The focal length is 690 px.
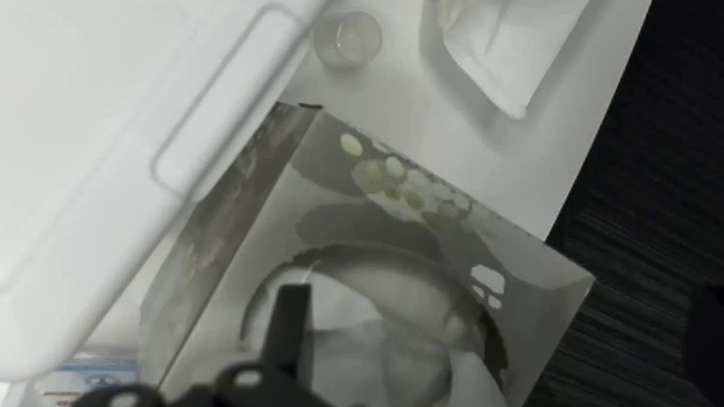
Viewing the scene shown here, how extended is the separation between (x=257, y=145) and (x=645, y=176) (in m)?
1.16

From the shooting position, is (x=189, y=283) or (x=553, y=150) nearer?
(x=189, y=283)

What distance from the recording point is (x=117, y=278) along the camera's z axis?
194 mm

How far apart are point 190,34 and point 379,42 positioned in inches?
5.16

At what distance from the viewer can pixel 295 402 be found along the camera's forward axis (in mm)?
108

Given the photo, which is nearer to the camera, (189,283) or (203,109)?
(203,109)

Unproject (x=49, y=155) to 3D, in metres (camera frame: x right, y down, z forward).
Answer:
(-0.082, -0.013, 0.185)

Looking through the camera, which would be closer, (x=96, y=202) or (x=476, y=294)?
(x=96, y=202)

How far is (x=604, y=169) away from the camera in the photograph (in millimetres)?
1237

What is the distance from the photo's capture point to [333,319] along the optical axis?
0.660 feet

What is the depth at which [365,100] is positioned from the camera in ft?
1.08

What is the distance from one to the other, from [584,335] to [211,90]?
1.22 meters

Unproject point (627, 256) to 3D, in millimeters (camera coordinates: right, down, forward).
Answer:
(493, 98, 1281)

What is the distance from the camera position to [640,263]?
1.29m

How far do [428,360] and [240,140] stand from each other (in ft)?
0.28

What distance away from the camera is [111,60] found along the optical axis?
0.19 m

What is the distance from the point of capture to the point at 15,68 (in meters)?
0.18

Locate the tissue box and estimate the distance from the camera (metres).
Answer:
[362,175], 0.202 metres
